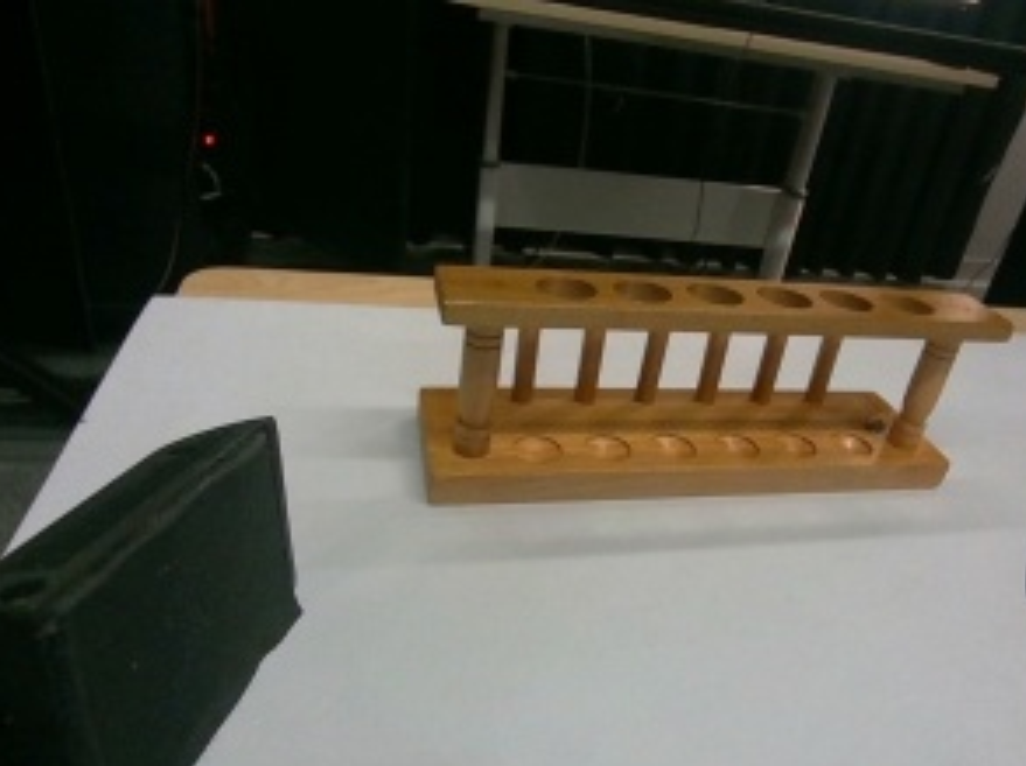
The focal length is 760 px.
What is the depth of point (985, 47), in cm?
119.6
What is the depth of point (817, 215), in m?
2.35
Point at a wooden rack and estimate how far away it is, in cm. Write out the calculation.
Pixel: (523, 442)
Opposite edges: (716, 281), (716, 494)
Size in the image = 494 - 281 = 213 px
Actual size: about 9.0 cm
Depth = focal length * actual size / size in the image = 760 * 9.0 / 213 = 32.1 cm
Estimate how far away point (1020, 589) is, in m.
0.30
